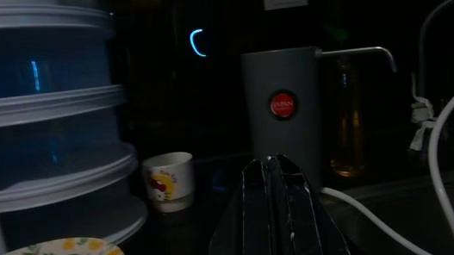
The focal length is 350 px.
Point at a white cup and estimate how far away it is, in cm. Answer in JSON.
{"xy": [168, 173], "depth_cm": 55.4}
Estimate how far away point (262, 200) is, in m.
0.08
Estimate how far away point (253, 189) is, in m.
0.09
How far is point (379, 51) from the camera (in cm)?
50.0
